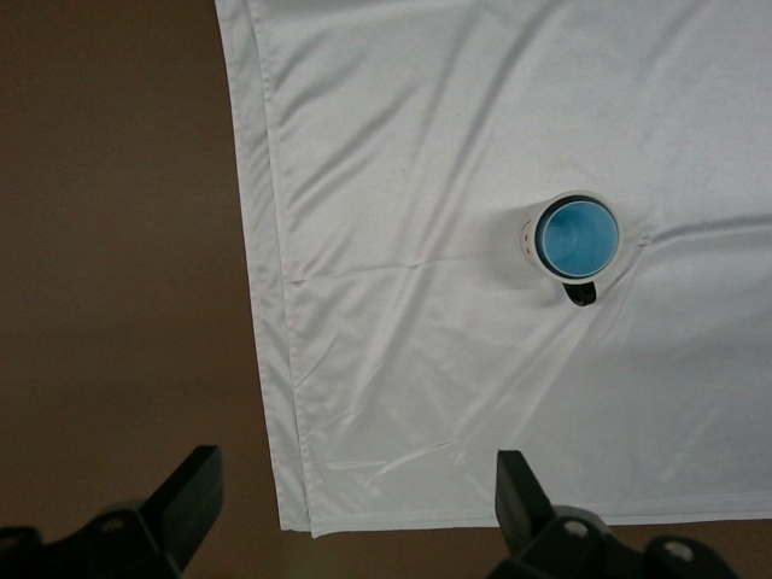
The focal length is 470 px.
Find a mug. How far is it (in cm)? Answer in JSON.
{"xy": [572, 232], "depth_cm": 54.8}
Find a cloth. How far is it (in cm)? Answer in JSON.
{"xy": [403, 127], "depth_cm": 55.2}
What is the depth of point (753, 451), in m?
0.583
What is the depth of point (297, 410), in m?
0.604
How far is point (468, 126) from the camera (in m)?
0.548
